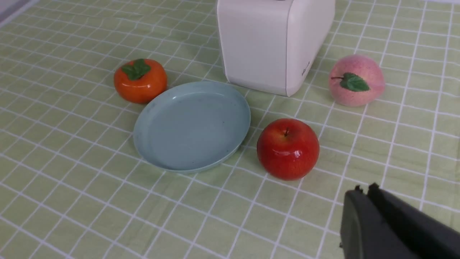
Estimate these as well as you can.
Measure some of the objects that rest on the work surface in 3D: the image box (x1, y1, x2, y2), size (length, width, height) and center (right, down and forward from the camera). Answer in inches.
red apple: [257, 118, 319, 181]; [2.7, 2.6, 2.9]; [3.0, 1.5, 16.6] in
pink peach: [329, 54, 385, 107]; [2.9, 1.8, 3.0]; [7.2, -2.3, 18.8] in
gray plate: [134, 81, 250, 173]; [6.9, 6.8, 0.7]; [-2.3, -0.3, 20.8] in

